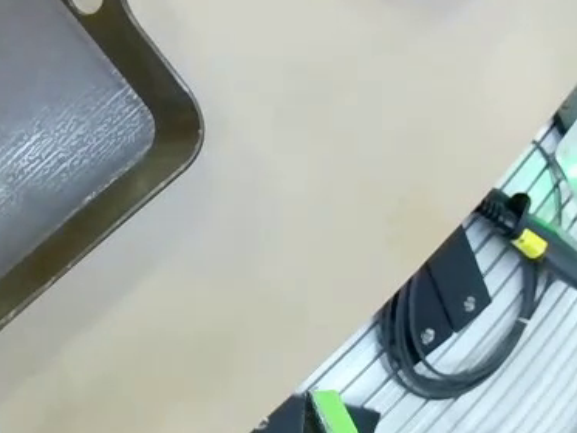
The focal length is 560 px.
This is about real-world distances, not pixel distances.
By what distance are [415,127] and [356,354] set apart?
25.3cm

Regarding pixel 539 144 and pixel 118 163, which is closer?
pixel 118 163

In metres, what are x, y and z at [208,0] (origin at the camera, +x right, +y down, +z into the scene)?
(-0.046, -0.134, 0.328)

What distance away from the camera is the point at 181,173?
0.978 ft

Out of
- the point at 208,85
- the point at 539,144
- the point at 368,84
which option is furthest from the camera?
the point at 539,144

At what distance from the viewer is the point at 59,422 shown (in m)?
0.299

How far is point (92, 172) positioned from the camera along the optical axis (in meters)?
0.298

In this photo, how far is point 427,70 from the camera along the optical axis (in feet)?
1.297

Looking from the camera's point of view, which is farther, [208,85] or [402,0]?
[402,0]

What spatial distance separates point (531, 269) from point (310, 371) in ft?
1.287

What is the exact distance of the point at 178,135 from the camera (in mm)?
307

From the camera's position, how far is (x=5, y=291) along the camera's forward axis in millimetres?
272

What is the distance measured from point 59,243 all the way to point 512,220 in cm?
46.8

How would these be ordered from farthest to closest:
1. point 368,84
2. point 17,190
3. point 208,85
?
1. point 368,84
2. point 208,85
3. point 17,190

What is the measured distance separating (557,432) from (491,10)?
1.885 feet

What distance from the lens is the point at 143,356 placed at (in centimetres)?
31.9

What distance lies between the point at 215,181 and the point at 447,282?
32.8 centimetres

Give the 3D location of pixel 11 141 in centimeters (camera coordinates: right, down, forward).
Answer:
(-14.9, -4.3, 27.8)

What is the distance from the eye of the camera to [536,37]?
44.6 cm

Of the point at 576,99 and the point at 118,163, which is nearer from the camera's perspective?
the point at 118,163

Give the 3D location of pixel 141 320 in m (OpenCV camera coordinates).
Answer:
(-0.086, 0.062, 0.318)

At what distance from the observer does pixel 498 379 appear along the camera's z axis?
24.84 inches

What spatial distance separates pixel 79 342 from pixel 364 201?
204 millimetres
